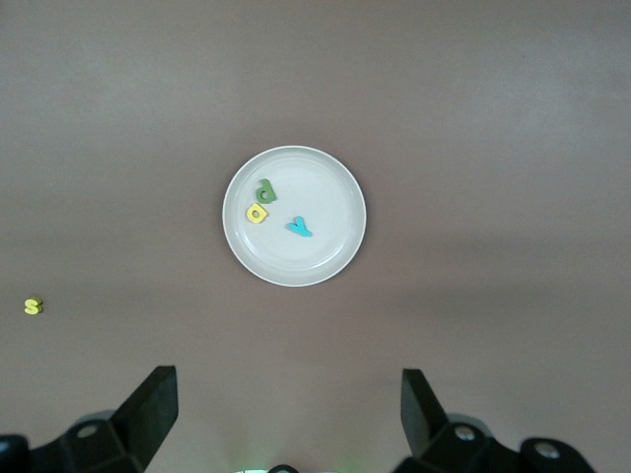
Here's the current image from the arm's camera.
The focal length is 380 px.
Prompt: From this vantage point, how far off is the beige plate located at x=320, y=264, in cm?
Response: 55.7 centimetres

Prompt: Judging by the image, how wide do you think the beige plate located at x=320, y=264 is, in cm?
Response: 20.0 centimetres

